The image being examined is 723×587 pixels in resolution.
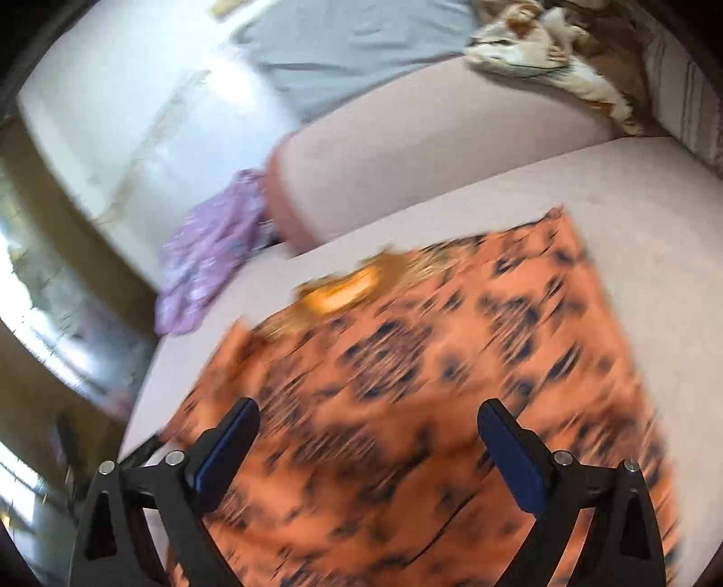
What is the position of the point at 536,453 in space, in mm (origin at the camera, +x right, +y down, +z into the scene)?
(53, 42, 68)

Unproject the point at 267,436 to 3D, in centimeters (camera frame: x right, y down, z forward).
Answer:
(-9.6, 11.5, 24.1)

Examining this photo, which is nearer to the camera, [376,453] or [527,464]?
[527,464]

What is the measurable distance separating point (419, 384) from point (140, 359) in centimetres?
123.9

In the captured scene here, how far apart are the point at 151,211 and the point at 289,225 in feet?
2.829

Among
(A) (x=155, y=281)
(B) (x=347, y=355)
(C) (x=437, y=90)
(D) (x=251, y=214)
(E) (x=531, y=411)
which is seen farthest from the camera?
(A) (x=155, y=281)

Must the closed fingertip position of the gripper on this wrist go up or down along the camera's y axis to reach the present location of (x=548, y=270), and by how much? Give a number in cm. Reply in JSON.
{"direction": "up", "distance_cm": 7.4}

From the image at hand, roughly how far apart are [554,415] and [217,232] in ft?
2.294

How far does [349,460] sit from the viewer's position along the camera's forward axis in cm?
18.6

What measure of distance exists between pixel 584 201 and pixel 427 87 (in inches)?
12.61

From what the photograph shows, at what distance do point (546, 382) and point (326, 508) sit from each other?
17.4 cm

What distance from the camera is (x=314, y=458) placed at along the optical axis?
200mm

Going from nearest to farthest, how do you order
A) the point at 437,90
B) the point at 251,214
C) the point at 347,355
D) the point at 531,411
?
1. the point at 531,411
2. the point at 347,355
3. the point at 437,90
4. the point at 251,214

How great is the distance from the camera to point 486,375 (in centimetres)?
17.7

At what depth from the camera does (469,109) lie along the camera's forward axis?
1.127ft

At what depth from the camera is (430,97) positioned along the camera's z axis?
35.6 centimetres

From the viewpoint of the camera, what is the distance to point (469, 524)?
0.123 m

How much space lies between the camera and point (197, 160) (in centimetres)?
71.3

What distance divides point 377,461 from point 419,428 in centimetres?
3.7

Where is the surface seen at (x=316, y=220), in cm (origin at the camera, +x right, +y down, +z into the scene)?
(-9.9, -19.0, 51.9)

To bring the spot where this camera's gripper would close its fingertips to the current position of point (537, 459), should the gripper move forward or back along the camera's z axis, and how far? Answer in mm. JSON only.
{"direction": "back", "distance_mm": 64}

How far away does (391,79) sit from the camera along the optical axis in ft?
1.366

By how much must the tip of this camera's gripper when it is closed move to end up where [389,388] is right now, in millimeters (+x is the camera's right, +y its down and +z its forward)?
(16, 18, 83)

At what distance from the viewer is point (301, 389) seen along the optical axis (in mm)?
263

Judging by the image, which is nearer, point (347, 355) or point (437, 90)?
point (347, 355)

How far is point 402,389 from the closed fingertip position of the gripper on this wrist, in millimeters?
82

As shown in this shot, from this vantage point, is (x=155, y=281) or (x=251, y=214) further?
(x=155, y=281)
